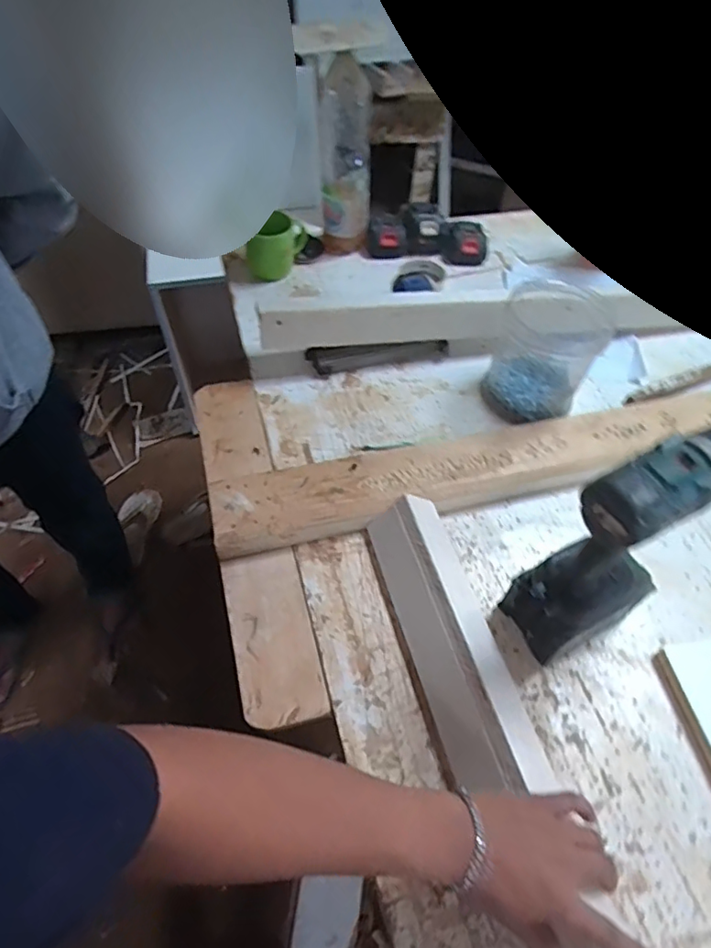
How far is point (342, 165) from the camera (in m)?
0.923
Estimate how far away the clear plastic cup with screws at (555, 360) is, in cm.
80.2
